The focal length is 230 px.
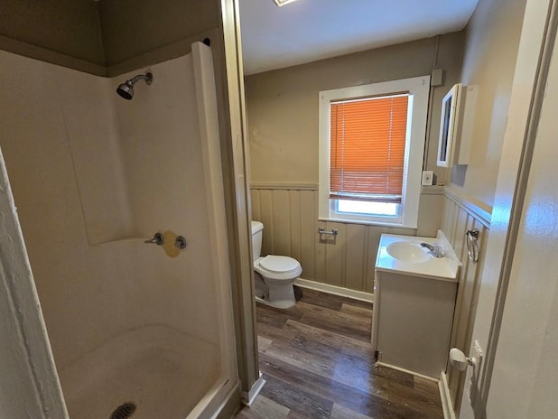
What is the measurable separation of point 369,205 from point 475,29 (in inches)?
53.1

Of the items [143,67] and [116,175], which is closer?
[143,67]

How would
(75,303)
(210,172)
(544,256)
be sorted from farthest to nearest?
(75,303), (210,172), (544,256)

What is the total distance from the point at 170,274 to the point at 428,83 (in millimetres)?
2273

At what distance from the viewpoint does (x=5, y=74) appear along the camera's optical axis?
1060 mm

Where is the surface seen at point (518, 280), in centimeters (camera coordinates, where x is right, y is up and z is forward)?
(51, -15, 47)

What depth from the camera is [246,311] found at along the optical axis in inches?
48.5

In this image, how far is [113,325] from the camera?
1.49 meters

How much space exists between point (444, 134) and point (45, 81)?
2.35 m

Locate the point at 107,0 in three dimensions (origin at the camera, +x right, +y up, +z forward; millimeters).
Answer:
(-953, 1164, 1264)

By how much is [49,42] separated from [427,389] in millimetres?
2883

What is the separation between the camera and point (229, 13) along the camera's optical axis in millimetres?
963

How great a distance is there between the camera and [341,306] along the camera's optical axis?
83.3 inches

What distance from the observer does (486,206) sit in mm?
997

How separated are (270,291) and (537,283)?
6.36ft

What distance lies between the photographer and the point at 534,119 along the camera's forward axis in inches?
17.7

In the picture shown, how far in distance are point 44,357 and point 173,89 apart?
45.2 inches

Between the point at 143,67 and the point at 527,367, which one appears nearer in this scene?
the point at 527,367

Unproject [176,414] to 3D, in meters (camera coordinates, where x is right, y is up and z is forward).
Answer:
(-0.53, -1.06, 1.18)

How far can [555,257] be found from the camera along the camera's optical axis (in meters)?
0.36

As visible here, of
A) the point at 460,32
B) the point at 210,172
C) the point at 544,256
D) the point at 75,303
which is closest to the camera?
the point at 544,256

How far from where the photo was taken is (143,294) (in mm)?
1542

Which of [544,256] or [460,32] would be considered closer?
[544,256]
